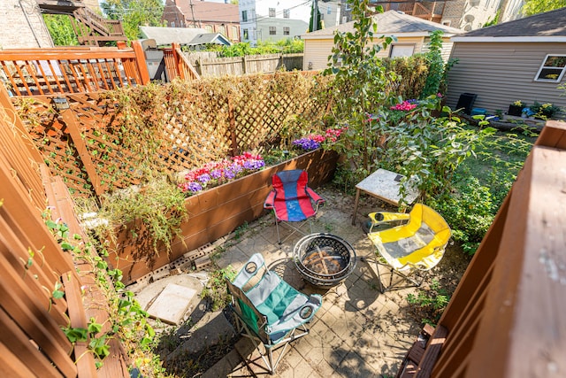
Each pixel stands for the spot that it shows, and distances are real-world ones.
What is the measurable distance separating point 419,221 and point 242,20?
117 feet

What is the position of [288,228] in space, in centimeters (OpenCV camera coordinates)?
(9, 62, 382)

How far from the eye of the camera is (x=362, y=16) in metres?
3.27

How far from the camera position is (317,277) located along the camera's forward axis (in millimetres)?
2625

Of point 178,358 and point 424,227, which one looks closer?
point 178,358

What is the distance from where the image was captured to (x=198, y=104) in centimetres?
368

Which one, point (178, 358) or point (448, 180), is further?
point (448, 180)

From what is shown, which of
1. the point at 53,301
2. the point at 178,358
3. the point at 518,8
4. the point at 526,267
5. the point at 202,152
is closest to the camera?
the point at 526,267

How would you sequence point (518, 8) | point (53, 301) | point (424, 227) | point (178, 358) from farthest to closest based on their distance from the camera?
point (518, 8), point (424, 227), point (178, 358), point (53, 301)

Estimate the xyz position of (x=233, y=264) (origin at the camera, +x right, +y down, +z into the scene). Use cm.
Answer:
(-64, 99, 323)

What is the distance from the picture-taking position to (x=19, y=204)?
43.0 inches

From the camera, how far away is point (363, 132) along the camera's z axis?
13.6ft

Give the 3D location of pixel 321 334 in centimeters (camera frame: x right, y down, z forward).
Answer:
(38, 145, 246)

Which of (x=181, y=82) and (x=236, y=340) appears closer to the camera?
(x=236, y=340)

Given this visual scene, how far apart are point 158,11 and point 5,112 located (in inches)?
1904

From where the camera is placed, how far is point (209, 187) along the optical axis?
3496 millimetres

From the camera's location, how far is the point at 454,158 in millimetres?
2955

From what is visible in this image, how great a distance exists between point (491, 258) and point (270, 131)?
4156 mm

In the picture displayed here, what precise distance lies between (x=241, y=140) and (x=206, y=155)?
28.1 inches

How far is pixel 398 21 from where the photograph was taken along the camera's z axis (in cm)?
1267

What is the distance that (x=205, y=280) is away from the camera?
300 centimetres

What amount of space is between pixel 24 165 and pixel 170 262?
6.20 feet

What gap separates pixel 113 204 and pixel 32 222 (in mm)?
1826
